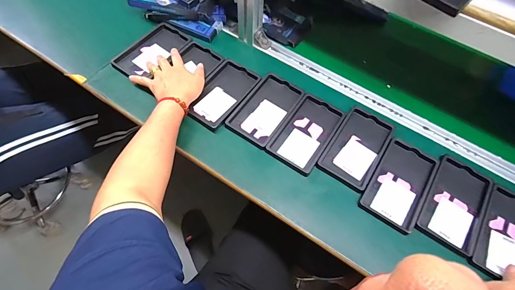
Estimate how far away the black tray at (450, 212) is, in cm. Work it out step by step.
Opposite edges: (471, 167), (441, 243)
Real size ≈ 14.1 cm
Size in pixels = √((471 - 441)² + (243 - 167)²) = 82 px
Focal length ≈ 290 px
Depth = focal length · real size / size in pixels = 290 · 14.1 / 82 = 49.9 cm
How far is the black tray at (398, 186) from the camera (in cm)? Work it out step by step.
Opposite edges: (420, 150), (383, 221)
Real size ≈ 14.2 cm
Size in pixels = √((420 - 383)² + (221 - 150)²) = 80 px
Depth = focal length · real size / size in pixels = 290 · 14.2 / 80 = 51.5 cm
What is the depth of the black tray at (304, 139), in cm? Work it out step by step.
Opposite edges: (325, 102), (286, 164)
Real size ≈ 14.1 cm
Size in pixels = √((325 - 286)² + (164 - 102)²) = 73 px
Depth = focal length · real size / size in pixels = 290 · 14.1 / 73 = 56.0 cm
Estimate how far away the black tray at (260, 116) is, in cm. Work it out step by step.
Opposite edges: (285, 80), (243, 137)
Real size ≈ 14.2 cm
Size in pixels = √((285 - 243)² + (137 - 80)²) = 71 px
Depth = focal length · real size / size in pixels = 290 · 14.2 / 71 = 58.0 cm
